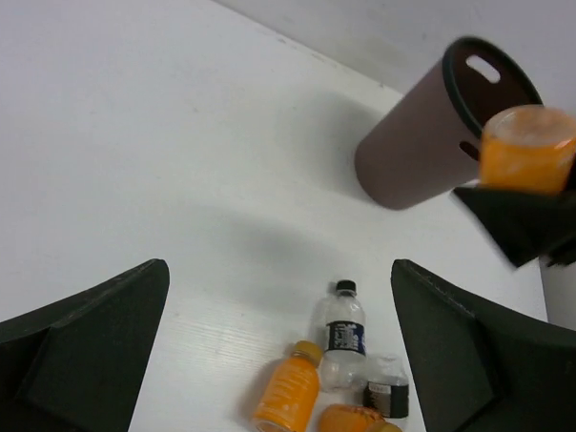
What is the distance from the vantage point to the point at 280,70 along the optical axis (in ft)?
2.207

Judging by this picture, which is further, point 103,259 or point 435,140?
point 435,140

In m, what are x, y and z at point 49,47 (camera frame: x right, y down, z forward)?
(-0.327, -0.231, 0.515)

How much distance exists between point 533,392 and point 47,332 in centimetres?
9.4

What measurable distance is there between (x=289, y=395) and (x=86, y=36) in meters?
0.562

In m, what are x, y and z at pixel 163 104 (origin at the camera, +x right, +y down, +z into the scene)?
(-0.184, -0.165, 0.555)

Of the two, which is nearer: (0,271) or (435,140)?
(0,271)

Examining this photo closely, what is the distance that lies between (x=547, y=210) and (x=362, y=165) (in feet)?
1.289

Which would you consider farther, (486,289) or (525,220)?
(486,289)

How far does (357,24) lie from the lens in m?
0.684

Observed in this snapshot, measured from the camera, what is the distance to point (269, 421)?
40.1 centimetres

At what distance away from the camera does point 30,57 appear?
0.500m

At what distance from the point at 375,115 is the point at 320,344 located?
44.9cm

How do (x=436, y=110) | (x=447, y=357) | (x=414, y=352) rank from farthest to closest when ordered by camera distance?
(x=436, y=110)
(x=414, y=352)
(x=447, y=357)

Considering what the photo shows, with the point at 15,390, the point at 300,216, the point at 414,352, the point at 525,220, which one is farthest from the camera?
the point at 300,216

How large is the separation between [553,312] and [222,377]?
70.7cm

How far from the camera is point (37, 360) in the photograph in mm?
75

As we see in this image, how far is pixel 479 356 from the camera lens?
3.11 inches

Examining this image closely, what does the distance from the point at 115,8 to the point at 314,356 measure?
591 millimetres

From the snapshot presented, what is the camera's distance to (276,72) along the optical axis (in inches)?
26.21

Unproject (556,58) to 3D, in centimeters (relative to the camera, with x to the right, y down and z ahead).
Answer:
(50.5, -29.6, 69.4)

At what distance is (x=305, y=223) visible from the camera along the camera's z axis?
1.913 ft

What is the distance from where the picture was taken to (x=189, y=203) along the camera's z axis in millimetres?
518
